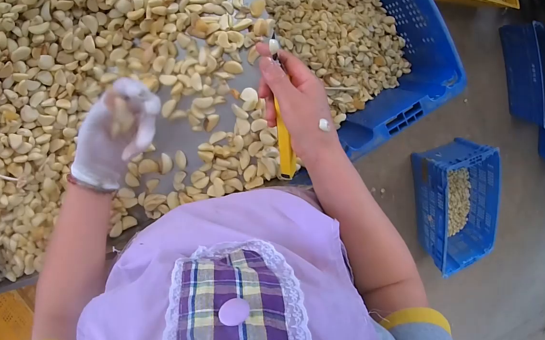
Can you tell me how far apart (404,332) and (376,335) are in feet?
0.266

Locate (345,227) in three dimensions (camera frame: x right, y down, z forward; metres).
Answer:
(0.088, 0.066, 0.340)

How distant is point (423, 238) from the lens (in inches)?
54.72

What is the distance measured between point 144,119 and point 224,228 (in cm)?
14.9

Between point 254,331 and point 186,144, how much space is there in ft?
1.031

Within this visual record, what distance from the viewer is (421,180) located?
128.2 centimetres

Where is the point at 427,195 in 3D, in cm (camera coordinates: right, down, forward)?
(74.0, 8.8, 126.0)

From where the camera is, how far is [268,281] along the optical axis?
19.5cm

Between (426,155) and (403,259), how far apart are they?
1.090m

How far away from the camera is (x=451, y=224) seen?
136.4 cm

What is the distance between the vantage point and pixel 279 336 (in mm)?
156

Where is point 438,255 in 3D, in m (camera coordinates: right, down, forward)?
(0.809, 0.364, 1.211)

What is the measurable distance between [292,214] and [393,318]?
0.152 m

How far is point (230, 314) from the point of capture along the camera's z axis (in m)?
0.157

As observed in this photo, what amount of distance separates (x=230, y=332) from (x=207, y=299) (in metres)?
0.029

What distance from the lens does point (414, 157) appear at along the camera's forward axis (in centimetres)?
127.2

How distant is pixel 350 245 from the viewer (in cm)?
33.8

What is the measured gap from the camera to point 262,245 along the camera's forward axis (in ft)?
0.806
